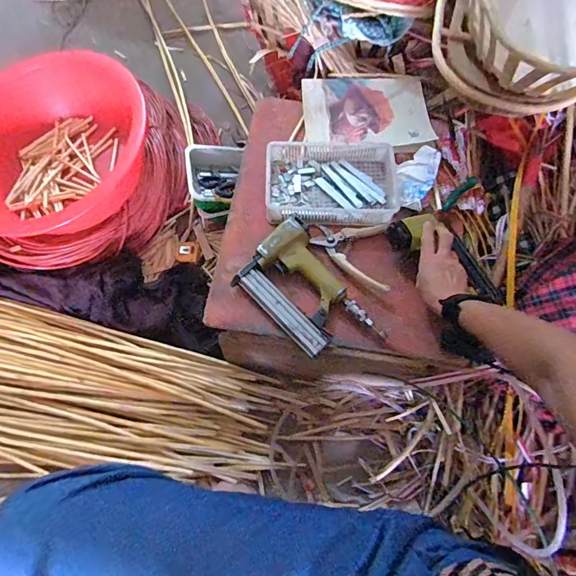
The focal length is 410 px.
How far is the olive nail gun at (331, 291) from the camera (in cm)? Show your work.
Edges: (292, 218), (380, 336)
True size ≈ 24.4 cm
Apparent size = √((380 − 292)² + (336 − 218)²) = 147 px
Depth = focal length × true size ÷ apparent size = 410 × 24.4 ÷ 147 = 68.1 cm
